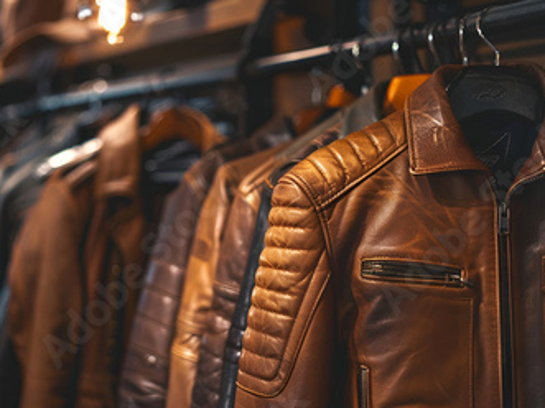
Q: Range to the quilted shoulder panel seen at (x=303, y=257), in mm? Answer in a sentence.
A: The quilted shoulder panel seen at (x=303, y=257) appears at a camera distance of 1216 mm.
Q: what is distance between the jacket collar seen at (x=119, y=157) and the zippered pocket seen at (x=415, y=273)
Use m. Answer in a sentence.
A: In the real scene, the jacket collar seen at (x=119, y=157) and the zippered pocket seen at (x=415, y=273) are separated by 0.650 m, point to point.
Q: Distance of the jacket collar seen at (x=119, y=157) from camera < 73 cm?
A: No.
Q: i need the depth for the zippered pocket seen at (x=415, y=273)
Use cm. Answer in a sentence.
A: The distance between the lens and the zippered pocket seen at (x=415, y=273) is 119.3 cm.
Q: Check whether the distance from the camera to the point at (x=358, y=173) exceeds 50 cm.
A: Yes.
